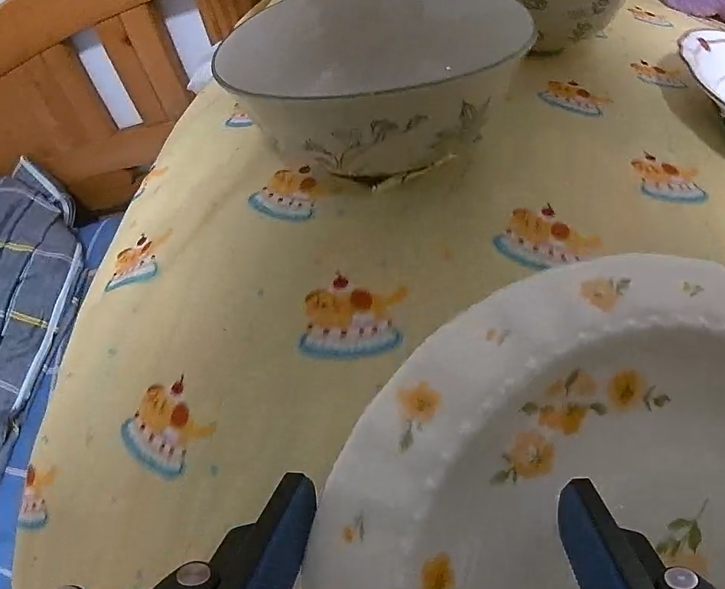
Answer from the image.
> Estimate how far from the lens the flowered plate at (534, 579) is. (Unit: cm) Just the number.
10
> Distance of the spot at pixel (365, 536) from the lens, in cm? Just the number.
10
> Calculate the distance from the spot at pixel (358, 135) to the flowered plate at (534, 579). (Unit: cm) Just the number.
14
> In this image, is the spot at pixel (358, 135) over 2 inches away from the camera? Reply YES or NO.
YES.
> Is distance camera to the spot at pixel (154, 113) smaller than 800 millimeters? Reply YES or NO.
YES.
